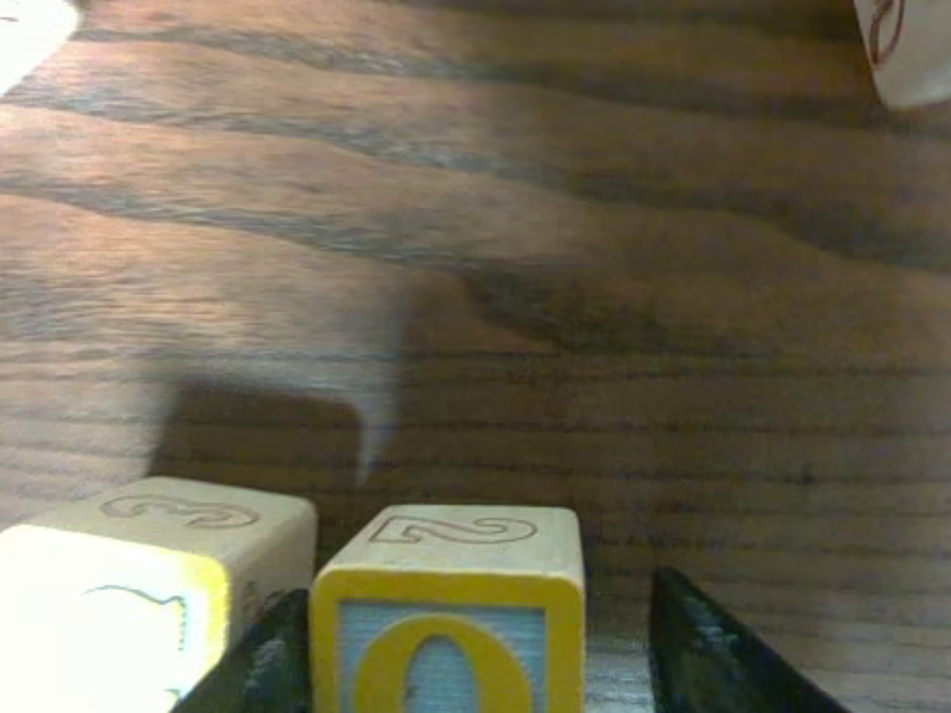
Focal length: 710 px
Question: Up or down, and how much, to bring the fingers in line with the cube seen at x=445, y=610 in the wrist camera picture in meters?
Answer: up 0.019 m

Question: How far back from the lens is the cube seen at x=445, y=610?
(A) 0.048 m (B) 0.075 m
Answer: B

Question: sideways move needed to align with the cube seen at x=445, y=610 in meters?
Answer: left 0.002 m

